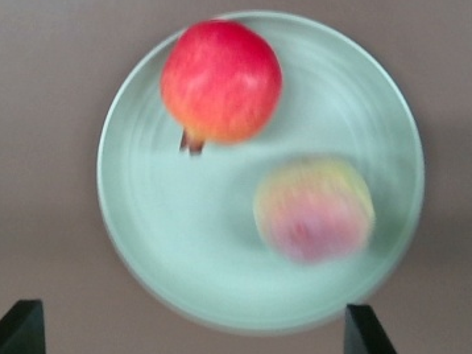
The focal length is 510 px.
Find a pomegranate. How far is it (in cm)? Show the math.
Position in the image: (222, 73)
Edge pixels: (200, 21), (240, 140)
Span in pixels = sqrt((240 - 200)^2 + (140 - 21)^2) = 126 px
Physical span: about 7.7 cm
Depth = focal length * physical span / span in pixels = 510 * 7.7 / 126 = 31.2 cm
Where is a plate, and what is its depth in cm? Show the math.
Position in the image: (174, 208)
Edge pixels: (98, 171), (423, 171)
Span in pixels = 423 - 98 = 325 px
Physical span: about 22.8 cm
Depth = focal length * physical span / span in pixels = 510 * 22.8 / 325 = 35.8 cm
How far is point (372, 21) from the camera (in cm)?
36.1
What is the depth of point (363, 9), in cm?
36.1
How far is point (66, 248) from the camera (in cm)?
40.2
